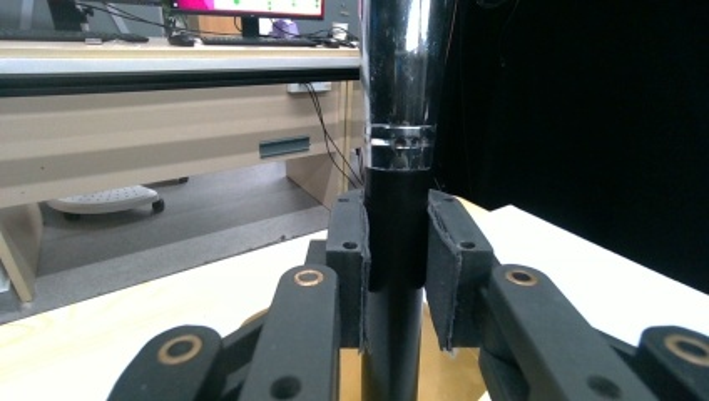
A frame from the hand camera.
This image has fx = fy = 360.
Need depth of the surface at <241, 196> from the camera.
1880 mm.

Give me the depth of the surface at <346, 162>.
1632 mm.

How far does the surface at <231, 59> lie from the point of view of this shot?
1095 mm.

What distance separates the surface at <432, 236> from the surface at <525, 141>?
1337 mm.

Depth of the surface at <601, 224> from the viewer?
1122 mm.

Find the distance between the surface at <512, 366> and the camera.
67 mm.

